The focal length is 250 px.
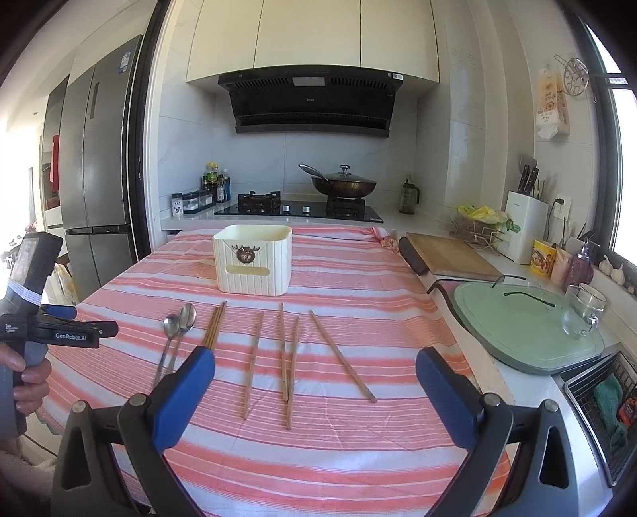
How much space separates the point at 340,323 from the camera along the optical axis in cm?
44.5

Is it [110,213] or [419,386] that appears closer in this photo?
[419,386]

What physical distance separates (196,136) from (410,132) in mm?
1256

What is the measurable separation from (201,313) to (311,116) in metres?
1.19

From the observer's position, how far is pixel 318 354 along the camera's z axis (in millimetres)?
367

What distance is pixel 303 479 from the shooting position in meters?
0.18

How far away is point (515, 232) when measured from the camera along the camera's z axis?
0.65 metres

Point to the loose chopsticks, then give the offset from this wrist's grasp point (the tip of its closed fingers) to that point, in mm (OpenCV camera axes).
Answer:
(283,358), offset (-47, 88, 222)

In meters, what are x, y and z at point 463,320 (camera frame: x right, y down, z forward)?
(0.244, 0.075, 0.341)

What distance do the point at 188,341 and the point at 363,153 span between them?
53.34 inches

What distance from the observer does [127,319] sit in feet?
1.29

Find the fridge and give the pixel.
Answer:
[96,159]

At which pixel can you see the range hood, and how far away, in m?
[315, 99], 1.048 m

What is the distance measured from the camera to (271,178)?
4.636 feet

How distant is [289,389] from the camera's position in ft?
0.97

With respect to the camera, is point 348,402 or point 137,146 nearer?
point 348,402

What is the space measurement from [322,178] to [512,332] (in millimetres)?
935

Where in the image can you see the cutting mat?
[526,330]

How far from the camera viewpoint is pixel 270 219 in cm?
93.8

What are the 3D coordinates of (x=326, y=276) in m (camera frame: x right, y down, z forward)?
(0.030, 0.003, 0.617)

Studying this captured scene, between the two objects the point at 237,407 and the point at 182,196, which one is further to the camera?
the point at 182,196
